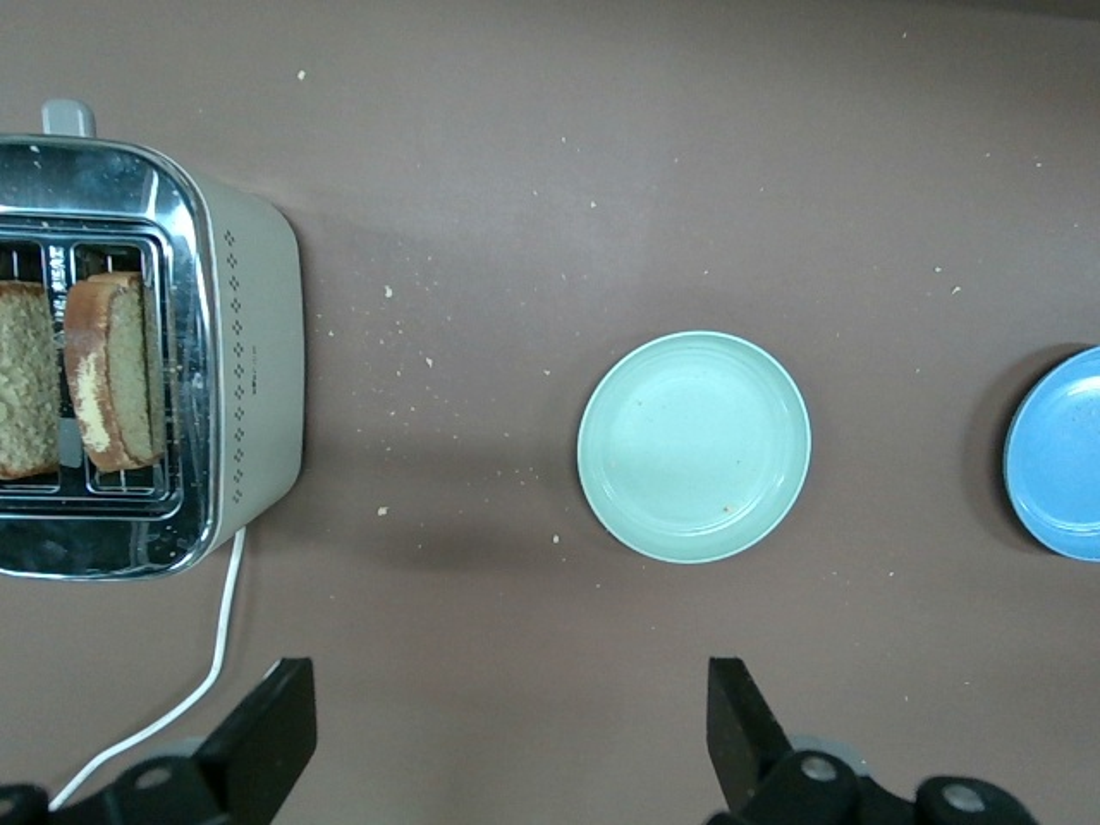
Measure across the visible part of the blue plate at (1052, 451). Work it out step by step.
True span ≈ 16.1 cm
Edges: (1052, 370), (1052, 549)
Span in the image = 549 - 370 = 179 px
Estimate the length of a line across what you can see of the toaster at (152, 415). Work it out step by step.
True span ≈ 23.6 cm
Edges: (152, 150), (152, 574)
Span in the image = 574 - 150 = 424 px
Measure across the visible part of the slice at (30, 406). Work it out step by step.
True span ≈ 10.6 cm
Edges: (30, 284), (30, 475)
Span in the image = 475 - 284 = 191 px
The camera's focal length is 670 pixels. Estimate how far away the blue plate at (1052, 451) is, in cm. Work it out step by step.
Depth = focal length × true span / span in the image = 670 × 16.1 / 179 = 60.3 cm
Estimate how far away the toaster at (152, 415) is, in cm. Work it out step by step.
Depth = focal length × true span / span in the image = 670 × 23.6 / 424 = 37.3 cm
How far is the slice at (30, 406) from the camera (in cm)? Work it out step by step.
Depth = focal length × true span / span in the image = 670 × 10.6 / 191 = 37.2 cm
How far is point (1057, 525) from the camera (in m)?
0.60
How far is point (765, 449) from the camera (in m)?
0.58
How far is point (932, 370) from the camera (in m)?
0.58
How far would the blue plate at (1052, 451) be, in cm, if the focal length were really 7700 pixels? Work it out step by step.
Depth = focal length × true span / span in the image = 7700 × 16.1 / 179 = 692.6 cm
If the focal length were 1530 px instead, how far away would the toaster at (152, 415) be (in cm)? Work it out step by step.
Depth = focal length × true span / span in the image = 1530 × 23.6 / 424 = 85.2 cm
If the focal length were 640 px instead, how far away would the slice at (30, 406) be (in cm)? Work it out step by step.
Depth = focal length × true span / span in the image = 640 × 10.6 / 191 = 35.5 cm
